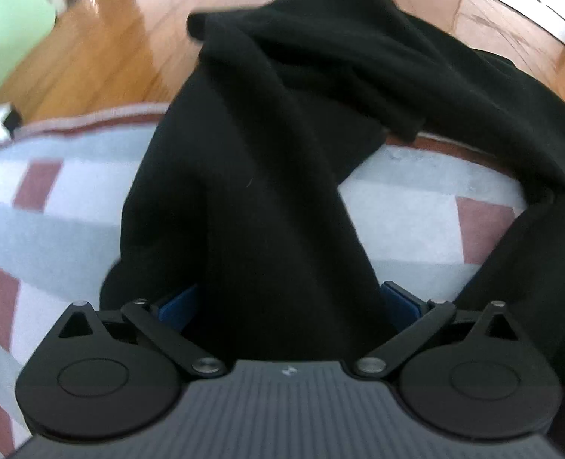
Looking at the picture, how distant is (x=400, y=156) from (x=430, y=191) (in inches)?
1.33

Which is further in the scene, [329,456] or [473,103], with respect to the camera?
[473,103]

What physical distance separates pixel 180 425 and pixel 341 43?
237 millimetres

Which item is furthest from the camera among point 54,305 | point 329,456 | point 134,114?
point 134,114

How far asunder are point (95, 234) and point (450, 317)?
0.218 meters

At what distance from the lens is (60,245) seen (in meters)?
0.172

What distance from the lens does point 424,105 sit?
18.8cm

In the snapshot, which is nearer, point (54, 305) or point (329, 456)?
point (329, 456)

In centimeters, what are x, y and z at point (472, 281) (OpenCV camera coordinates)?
(12.7, 3.4, 15.4)

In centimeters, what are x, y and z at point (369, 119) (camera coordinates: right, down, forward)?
(6.5, -8.3, 19.1)

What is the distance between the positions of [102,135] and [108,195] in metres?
0.074

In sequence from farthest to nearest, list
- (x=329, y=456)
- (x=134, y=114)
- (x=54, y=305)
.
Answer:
(x=134, y=114) → (x=54, y=305) → (x=329, y=456)

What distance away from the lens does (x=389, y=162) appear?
0.618 feet

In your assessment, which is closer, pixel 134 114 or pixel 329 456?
pixel 329 456

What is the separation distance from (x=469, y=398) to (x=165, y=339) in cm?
8.3

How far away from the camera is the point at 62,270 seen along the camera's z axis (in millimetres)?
165

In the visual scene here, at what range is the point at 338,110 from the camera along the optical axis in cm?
18.9

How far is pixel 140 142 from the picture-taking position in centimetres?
20.1

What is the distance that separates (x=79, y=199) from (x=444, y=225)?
0.915 ft

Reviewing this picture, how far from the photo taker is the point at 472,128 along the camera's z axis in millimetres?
183

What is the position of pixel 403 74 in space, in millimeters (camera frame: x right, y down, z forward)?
(93, -121, 179)

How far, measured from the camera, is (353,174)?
0.607 feet

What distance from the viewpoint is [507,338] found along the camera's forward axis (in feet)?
0.220
